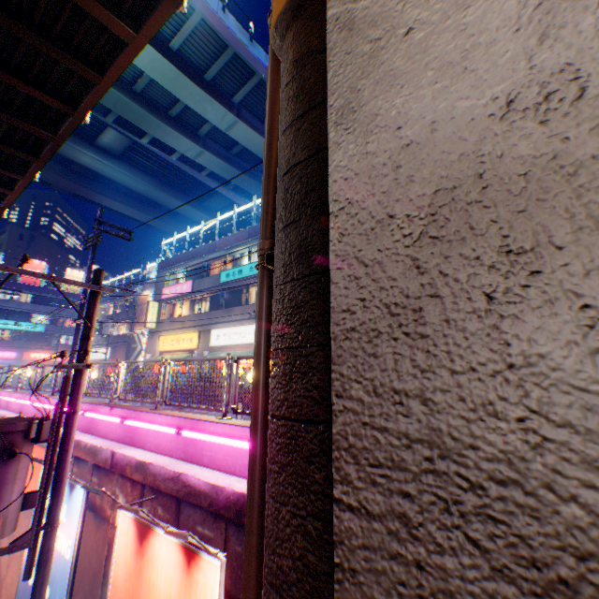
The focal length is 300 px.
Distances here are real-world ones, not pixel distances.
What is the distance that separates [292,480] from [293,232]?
140cm

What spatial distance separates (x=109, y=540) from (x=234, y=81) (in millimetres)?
28790

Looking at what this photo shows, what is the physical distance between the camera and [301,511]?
1.46m

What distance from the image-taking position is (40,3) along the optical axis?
6430 millimetres

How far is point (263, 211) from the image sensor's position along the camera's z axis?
8.55ft

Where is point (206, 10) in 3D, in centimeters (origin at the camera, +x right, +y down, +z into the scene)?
(-614, -1903, 1973)

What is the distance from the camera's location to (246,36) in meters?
22.6

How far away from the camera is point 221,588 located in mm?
3664

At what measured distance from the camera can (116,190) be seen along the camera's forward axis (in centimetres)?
4006

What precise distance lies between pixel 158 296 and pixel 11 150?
1945 cm

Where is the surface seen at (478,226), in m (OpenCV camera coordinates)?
(0.54, -0.22, 0.91)

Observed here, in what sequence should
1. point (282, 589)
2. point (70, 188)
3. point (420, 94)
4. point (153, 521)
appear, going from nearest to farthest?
point (420, 94) → point (282, 589) → point (153, 521) → point (70, 188)

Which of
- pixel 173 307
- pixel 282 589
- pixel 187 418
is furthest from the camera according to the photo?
pixel 173 307

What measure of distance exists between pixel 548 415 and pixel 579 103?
0.84 m

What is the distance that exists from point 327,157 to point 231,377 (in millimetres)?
5497

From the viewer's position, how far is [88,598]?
6375mm

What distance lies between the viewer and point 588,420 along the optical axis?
0.69 meters

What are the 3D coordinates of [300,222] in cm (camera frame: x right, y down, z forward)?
(1, -48, 187)

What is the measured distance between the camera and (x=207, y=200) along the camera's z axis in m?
42.0

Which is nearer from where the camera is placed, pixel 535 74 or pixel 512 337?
pixel 512 337

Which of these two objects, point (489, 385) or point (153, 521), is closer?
point (489, 385)

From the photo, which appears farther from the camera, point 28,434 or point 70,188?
point 70,188

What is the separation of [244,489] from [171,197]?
41.4 meters
